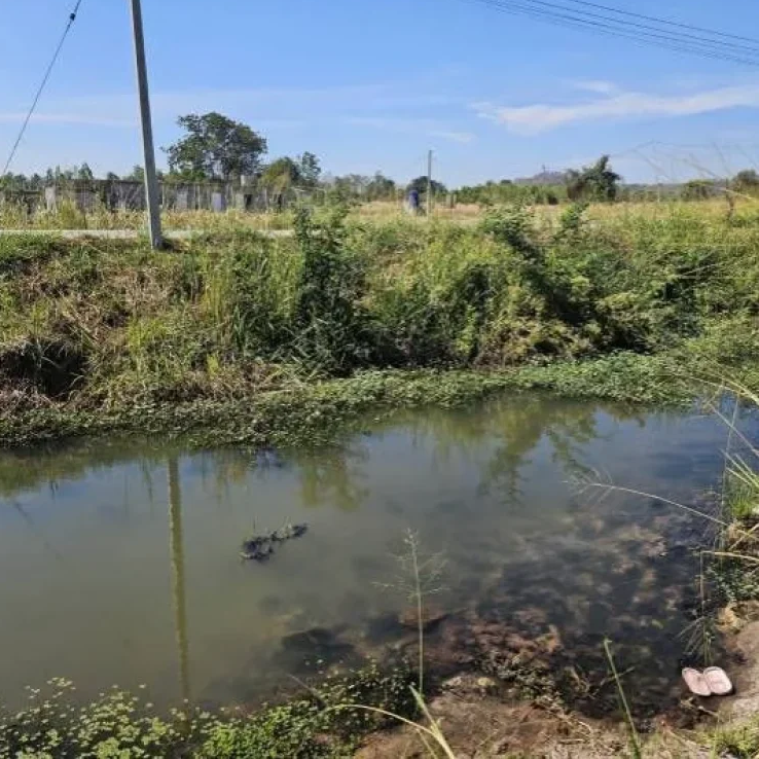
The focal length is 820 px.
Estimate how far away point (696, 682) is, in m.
3.330
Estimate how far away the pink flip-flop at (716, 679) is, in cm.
330.9
